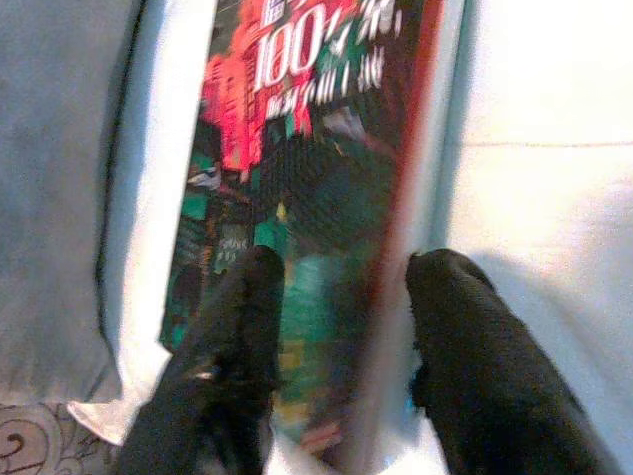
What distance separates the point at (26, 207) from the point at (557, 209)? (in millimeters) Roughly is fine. 275 millimetres
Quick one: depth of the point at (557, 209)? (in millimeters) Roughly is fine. 103 millimetres
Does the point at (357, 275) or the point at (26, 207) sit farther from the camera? The point at (26, 207)
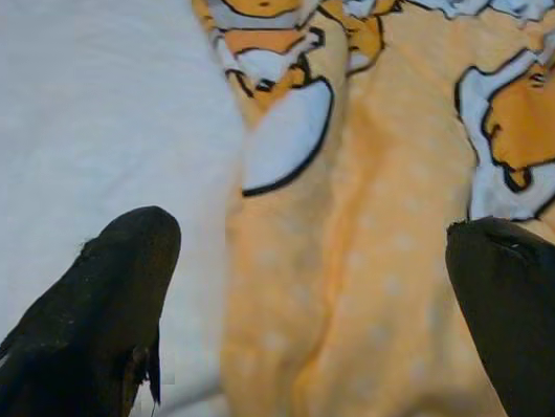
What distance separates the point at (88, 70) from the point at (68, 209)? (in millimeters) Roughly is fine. 205 millimetres
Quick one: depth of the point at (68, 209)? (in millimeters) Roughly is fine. 331 millimetres
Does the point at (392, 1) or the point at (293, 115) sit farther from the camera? The point at (392, 1)
